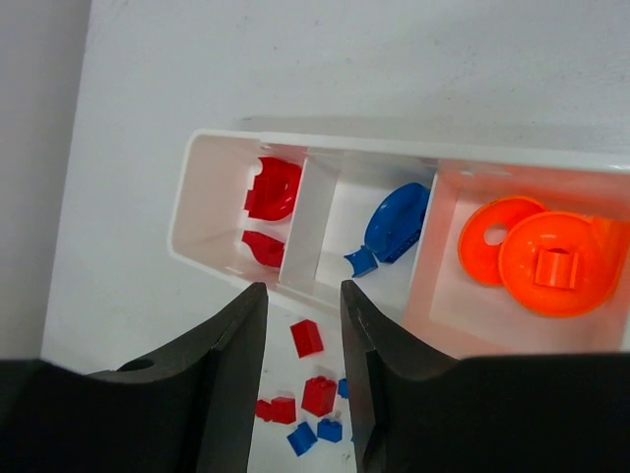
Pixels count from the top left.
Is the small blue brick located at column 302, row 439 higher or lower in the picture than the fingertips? lower
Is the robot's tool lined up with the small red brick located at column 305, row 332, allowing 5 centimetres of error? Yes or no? no
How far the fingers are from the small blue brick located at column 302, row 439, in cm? 17.1
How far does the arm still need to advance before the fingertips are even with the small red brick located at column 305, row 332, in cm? 4.4
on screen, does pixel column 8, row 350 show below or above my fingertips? below
